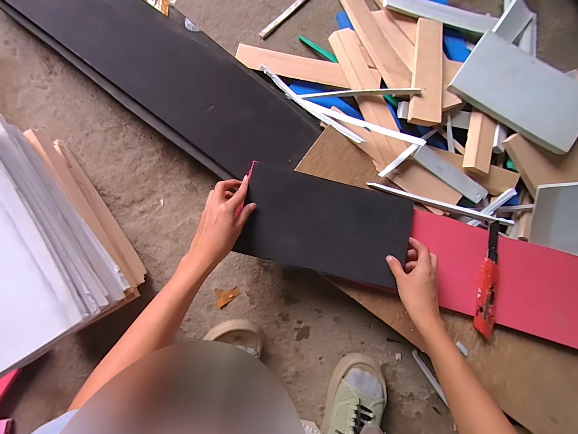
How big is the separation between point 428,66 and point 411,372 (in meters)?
0.590

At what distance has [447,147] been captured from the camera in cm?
52.0

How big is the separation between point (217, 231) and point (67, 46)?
0.418 metres

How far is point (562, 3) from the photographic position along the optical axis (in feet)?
2.141

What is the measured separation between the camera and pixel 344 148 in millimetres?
488

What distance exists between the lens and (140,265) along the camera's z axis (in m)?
0.484

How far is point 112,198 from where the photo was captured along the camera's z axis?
50.3cm

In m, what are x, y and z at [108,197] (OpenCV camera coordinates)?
(-0.335, -0.037, 0.502)

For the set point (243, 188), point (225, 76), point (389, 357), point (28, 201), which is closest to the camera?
point (28, 201)

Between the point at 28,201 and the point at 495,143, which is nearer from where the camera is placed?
the point at 28,201

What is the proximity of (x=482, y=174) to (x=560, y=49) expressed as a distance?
1.480 feet

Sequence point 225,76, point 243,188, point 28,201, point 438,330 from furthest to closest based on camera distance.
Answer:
1. point 225,76
2. point 243,188
3. point 438,330
4. point 28,201

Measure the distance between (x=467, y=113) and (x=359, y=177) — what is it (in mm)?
252

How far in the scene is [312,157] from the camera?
0.482 m

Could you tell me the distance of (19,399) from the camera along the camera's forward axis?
46.8 centimetres

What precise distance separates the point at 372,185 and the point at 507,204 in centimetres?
25.9

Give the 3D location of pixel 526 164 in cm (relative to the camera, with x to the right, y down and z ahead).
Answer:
(43.8, -9.6, 49.8)

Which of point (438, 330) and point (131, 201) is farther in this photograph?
point (131, 201)

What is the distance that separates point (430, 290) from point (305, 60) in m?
0.480

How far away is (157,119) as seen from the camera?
472 mm

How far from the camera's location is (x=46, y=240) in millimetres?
296

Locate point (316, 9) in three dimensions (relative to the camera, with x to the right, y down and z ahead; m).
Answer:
(0.058, -0.442, 0.576)
